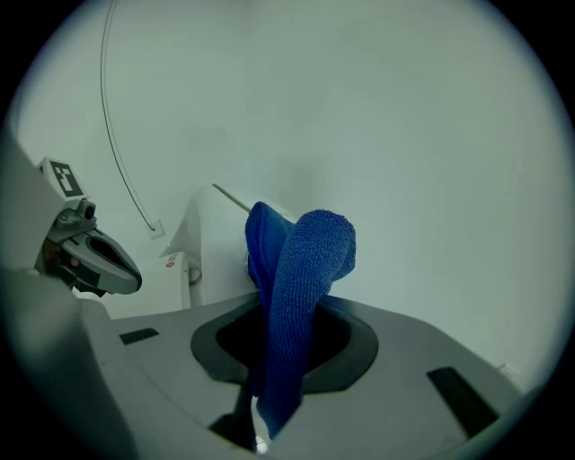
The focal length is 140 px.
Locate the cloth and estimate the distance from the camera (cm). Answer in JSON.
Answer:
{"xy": [301, 269], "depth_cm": 7.9}

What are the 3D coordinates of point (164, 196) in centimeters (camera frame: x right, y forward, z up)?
(-63.0, 54.5, 16.1)

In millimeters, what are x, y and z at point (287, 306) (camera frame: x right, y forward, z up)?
(0, 69, -44)

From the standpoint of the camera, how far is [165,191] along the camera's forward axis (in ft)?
1.777

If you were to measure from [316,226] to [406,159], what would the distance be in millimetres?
289

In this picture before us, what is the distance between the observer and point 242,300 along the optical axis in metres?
0.087

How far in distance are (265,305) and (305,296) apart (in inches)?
1.18

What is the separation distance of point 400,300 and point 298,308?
1.289 ft

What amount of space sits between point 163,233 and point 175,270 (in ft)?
1.815

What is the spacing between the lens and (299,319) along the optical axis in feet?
0.220

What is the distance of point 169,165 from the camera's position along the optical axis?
0.506 meters

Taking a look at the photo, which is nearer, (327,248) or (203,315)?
(203,315)

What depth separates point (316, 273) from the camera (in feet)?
0.261

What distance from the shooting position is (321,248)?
8.7 centimetres

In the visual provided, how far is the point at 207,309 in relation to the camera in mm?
67

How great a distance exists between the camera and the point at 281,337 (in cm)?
7.2

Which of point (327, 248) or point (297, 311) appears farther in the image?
point (327, 248)
